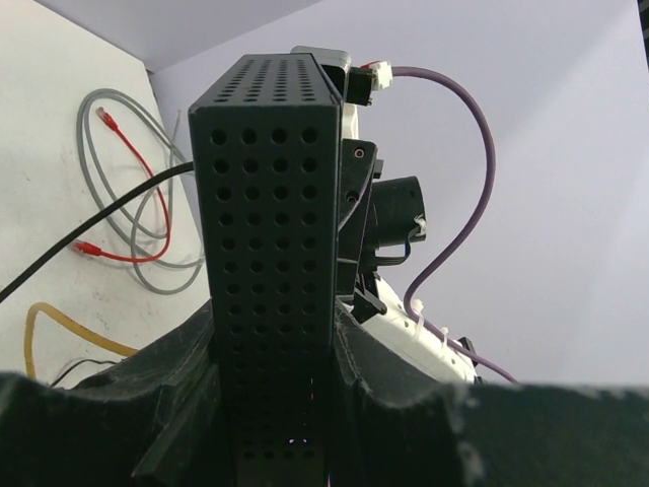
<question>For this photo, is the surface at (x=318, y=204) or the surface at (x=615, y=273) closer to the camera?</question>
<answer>The surface at (x=318, y=204).</answer>
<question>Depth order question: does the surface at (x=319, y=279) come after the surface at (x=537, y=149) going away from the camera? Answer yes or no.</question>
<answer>No.</answer>
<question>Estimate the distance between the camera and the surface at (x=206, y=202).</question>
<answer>0.079m.</answer>
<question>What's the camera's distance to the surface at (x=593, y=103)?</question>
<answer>0.877m.</answer>
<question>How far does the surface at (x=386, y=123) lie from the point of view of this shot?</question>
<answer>0.897m.</answer>
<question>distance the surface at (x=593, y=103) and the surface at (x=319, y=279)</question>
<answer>0.982m.</answer>
